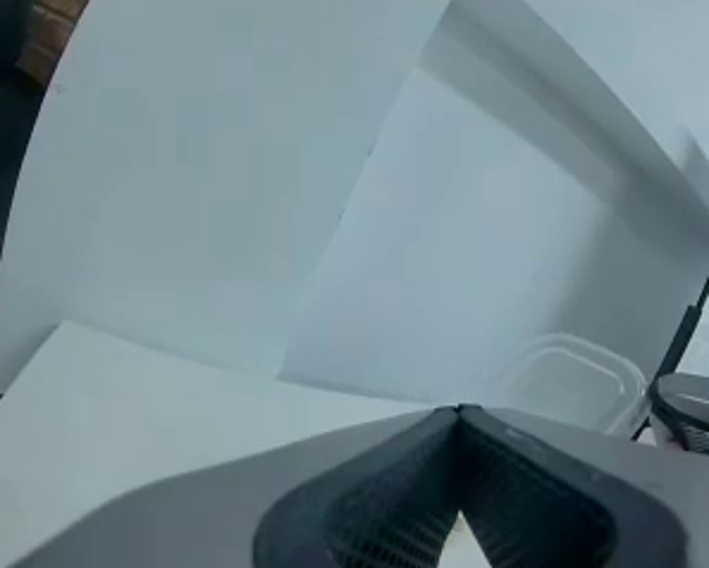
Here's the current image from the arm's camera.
(1) Distance between the point at [624, 418] and the point at [545, 189] please
Options: 1366 millimetres | 689 millimetres
Solution: 689 millimetres
(2) What's the distance between the point at [600, 220] and the point at [125, 368]?
Options: 1054 millimetres | 1880 millimetres
Solution: 1054 millimetres
(3) I'd like to know which is nearer the camera: the point at [600, 220] or the point at [125, 368].
Options: the point at [125, 368] | the point at [600, 220]
Solution: the point at [125, 368]
(4) closer to camera: the point at [165, 163] or the point at [624, 418]?
Options: the point at [624, 418] | the point at [165, 163]
Solution: the point at [624, 418]
(5) How far does the camera sit from the point at [481, 173]?
Options: 158 millimetres | 1443 millimetres | 691 millimetres | 331 millimetres
Solution: 691 millimetres
(6) Tell me the distance from the camera to the point at [545, 189].
Options: 400 millimetres | 742 millimetres
Solution: 742 millimetres
(7) Has the point at [514, 273] got more than 2000 millimetres of space between it and the camera?
Options: No | Yes
Solution: No
(8) How much is the distance from the point at [514, 273] to the point at [481, 173]?
Options: 266 millimetres | 30 millimetres | 62 millimetres | 128 millimetres
Solution: 266 millimetres
